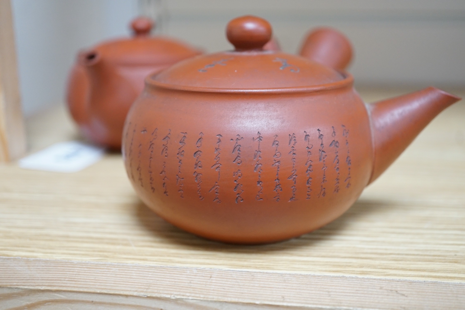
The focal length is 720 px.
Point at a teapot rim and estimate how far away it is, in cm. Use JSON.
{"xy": [276, 89], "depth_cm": 30.0}
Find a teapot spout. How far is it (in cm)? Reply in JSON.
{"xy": [402, 123], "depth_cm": 33.6}
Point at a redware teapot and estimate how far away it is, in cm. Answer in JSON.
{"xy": [262, 139], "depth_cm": 29.6}
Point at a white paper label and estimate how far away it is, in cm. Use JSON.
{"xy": [63, 157], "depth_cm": 46.4}
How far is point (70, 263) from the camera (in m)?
0.311
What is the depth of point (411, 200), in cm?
38.8
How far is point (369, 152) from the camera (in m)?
0.323
